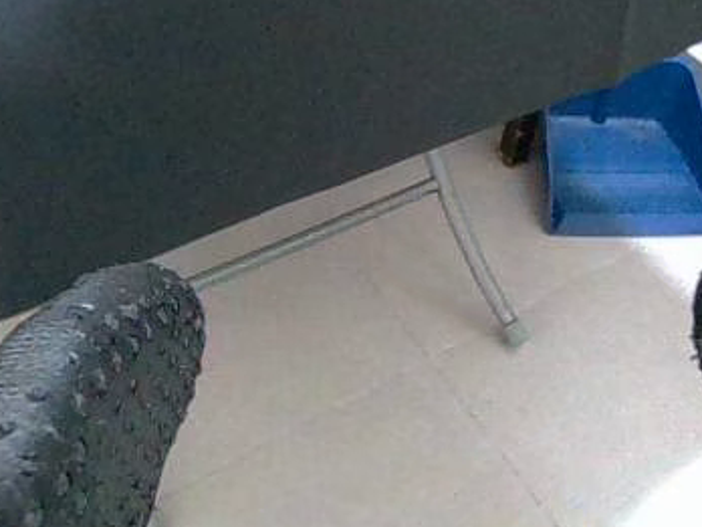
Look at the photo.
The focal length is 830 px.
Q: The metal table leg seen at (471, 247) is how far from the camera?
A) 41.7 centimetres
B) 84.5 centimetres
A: B)
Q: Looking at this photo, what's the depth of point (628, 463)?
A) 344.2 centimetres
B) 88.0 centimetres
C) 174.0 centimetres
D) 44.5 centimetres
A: B)
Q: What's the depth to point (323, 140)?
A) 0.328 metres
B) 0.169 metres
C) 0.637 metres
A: A)
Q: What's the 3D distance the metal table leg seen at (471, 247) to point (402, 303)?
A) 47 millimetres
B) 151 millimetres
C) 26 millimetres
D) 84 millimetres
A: B)
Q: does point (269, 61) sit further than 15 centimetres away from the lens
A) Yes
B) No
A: A)
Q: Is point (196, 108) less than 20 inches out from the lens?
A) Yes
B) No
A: A)
